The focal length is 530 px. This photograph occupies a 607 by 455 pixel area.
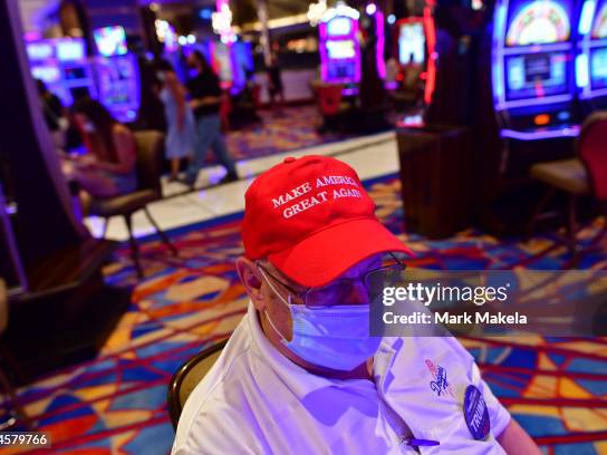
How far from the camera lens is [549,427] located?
6.52 ft

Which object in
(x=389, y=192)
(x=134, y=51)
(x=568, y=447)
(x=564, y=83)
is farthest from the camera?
(x=134, y=51)

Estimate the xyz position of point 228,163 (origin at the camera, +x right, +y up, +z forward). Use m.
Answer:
(-0.88, 0.75, 6.18)

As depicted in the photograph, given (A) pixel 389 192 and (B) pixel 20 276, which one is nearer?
(B) pixel 20 276

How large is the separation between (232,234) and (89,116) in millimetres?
1402

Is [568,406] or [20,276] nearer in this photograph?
[568,406]

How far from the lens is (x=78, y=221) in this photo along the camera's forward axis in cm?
334

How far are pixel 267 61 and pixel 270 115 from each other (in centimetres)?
199

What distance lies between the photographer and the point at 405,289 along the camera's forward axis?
585 mm

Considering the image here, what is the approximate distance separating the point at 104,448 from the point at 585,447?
182cm

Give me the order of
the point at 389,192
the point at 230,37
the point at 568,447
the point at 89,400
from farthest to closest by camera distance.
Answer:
1. the point at 230,37
2. the point at 389,192
3. the point at 89,400
4. the point at 568,447

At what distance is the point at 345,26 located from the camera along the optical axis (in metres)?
8.14

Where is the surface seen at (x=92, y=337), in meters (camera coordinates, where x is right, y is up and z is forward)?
(-1.15, -0.60, 2.87)

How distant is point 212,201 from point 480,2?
124 inches

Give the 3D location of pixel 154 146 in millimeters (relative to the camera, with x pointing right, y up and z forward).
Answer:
(-1086, 589, 3845)

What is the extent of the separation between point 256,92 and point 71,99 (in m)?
5.63

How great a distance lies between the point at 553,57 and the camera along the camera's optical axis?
354 centimetres

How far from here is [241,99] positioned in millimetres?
11285

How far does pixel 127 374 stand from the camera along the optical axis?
2.61 meters

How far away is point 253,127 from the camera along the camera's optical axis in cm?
1090

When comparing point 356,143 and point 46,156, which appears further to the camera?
point 356,143

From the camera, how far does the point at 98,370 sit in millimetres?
2681

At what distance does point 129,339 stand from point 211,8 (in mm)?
15873
